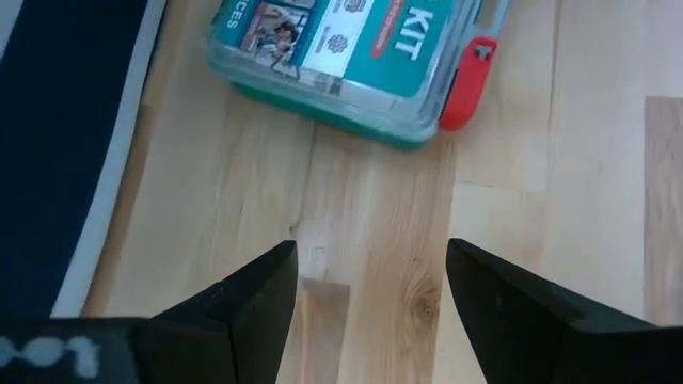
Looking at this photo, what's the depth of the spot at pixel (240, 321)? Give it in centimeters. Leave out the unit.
6.2

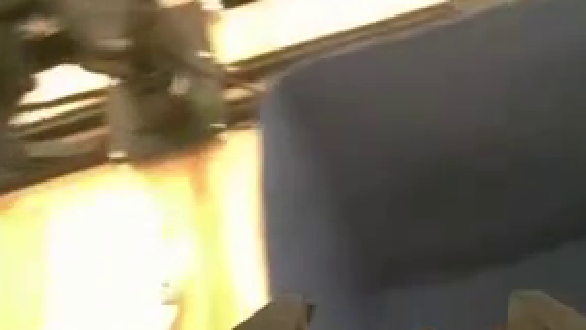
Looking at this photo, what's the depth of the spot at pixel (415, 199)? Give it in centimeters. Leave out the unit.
46.6

